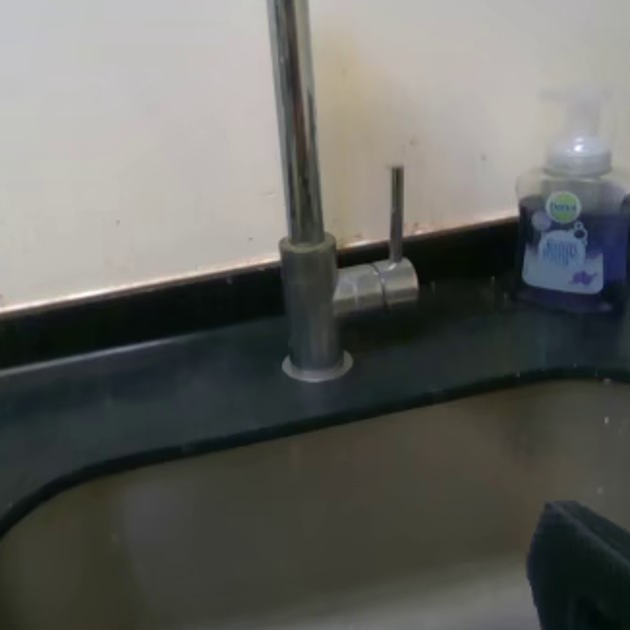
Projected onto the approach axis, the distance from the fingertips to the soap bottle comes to 369mm.
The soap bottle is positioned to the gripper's right.
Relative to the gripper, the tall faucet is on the right.
